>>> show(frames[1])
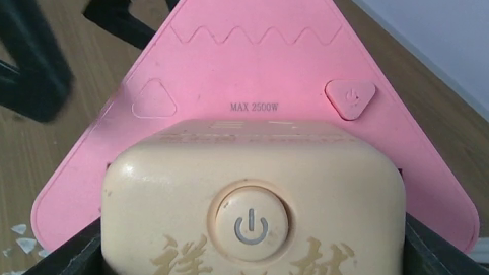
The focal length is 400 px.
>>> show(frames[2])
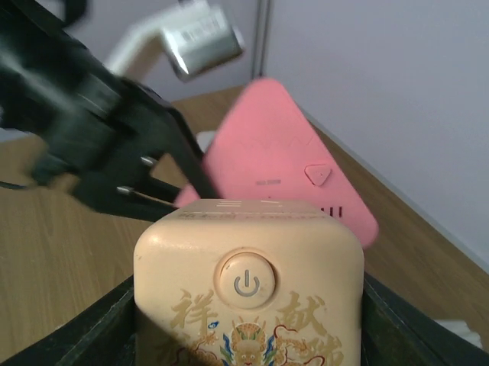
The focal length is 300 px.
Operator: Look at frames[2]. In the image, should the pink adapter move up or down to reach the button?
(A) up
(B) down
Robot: (B)
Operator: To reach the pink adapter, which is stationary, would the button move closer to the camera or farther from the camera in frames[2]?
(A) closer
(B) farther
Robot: (B)
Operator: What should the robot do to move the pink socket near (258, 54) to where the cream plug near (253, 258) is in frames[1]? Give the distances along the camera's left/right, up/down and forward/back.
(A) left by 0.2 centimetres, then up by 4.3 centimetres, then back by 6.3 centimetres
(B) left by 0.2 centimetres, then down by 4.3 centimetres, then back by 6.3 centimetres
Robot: (B)
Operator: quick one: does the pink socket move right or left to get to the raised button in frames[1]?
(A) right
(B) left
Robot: (A)
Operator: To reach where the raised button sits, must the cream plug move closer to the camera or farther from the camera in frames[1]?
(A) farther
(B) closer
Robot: (A)
